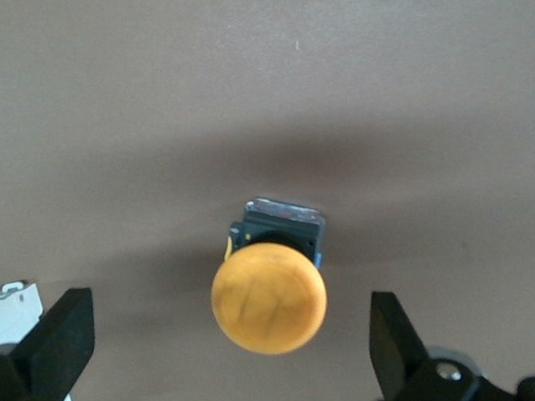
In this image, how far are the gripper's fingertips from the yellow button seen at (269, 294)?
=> 1.4 cm
